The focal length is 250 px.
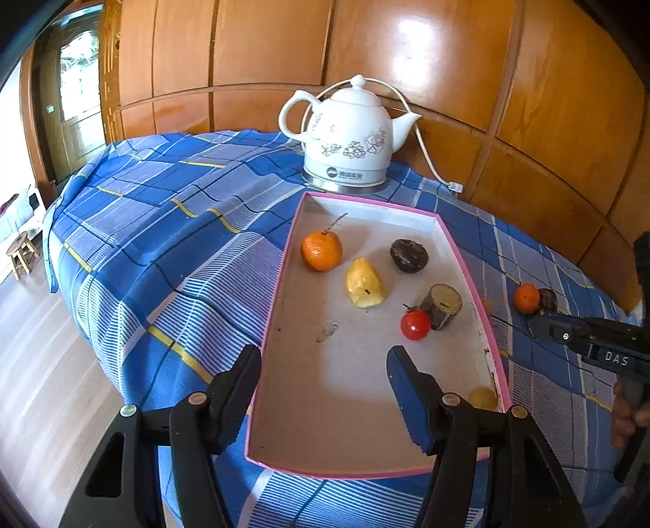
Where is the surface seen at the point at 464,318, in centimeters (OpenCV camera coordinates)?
(14.2, 3.6, 22.2)

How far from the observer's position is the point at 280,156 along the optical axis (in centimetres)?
45.0

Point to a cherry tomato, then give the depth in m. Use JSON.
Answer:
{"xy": [415, 324], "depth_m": 0.190}

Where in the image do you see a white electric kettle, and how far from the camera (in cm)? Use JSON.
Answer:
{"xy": [352, 136], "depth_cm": 32.1}

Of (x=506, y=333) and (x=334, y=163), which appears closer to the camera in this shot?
(x=506, y=333)

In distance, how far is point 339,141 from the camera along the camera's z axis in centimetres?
32.8

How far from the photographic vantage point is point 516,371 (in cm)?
19.2

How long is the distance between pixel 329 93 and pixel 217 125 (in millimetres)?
394

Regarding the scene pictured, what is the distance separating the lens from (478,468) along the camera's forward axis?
0.414 feet

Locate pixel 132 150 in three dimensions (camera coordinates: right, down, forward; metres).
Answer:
(-0.559, -0.389, 0.495)

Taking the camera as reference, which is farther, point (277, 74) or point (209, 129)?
point (209, 129)

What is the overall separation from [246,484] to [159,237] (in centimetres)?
28.5

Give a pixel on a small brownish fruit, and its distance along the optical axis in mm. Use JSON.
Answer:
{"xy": [482, 399], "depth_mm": 153}

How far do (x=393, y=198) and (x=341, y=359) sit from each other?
0.306 m

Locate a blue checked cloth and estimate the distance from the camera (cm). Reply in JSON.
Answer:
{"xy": [163, 228], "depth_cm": 27.1}

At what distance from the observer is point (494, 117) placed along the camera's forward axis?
33.4 cm

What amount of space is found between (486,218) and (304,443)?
507mm

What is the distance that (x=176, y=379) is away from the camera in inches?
5.86

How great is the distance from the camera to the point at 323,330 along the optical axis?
202 mm

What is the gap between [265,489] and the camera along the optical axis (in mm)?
126

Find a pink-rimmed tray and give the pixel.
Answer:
[280, 293]

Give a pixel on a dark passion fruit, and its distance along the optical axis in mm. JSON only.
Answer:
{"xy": [409, 255], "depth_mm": 250}

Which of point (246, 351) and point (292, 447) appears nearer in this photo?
point (246, 351)
